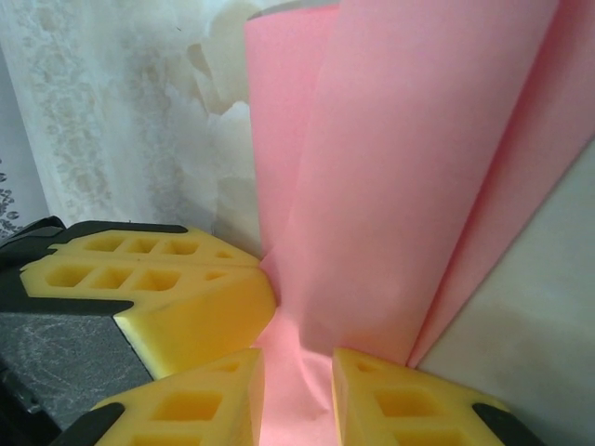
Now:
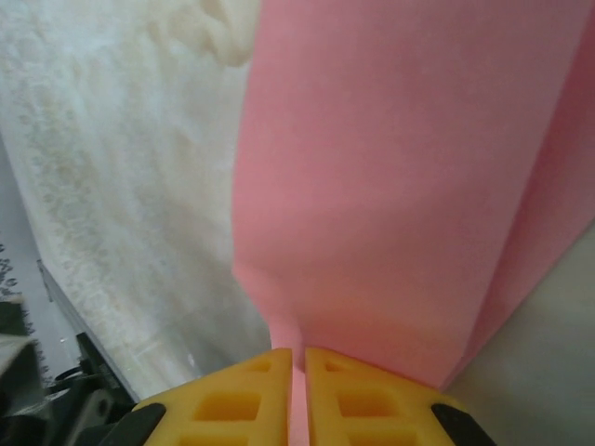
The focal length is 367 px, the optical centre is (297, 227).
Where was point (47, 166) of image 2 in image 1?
[68, 178]
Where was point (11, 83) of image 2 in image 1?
[38, 100]
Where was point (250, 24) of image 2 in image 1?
[228, 80]
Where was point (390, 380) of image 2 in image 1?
on the gripper
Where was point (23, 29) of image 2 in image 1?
[48, 55]
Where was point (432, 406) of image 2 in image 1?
on the gripper
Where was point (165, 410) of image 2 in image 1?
on the gripper
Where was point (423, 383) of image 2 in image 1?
on the gripper
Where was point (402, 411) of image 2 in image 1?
on the gripper
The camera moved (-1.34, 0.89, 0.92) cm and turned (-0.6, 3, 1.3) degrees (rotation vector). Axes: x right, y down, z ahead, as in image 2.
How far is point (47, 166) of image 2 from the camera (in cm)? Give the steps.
In image 1: (68, 178)
Lens distortion: small
With the camera's turn undone = (68, 178) rotated by (0.6, -3, -1.3) degrees = (39, 178)
Shift in y = 178 - 166 = 12 px
Pixels from centre = 178 - 227 = -49 px
Depth = (focal length * move down - pixels from centre * move ahead) / shift = (367 * 0.89 - (-49) * 0.92) / 12 = (326.63 - (-45.08)) / 12 = 371.71 / 12 = 31.0 cm
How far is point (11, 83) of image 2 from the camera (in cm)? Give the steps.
In image 1: (38, 100)
Lens distortion: small
With the camera's turn undone = (38, 100) rotated by (0.6, -3, -1.3) degrees = (4, 97)
Shift in y = 97 - 83 = 14 px
Pixels from centre = 97 - 227 = -130 px
Depth = (focal length * move down - pixels from centre * move ahead) / shift = (367 * 0.89 - (-130) * 0.92) / 14 = (326.63 - (-119.6)) / 14 = 446.23 / 14 = 31.9 cm
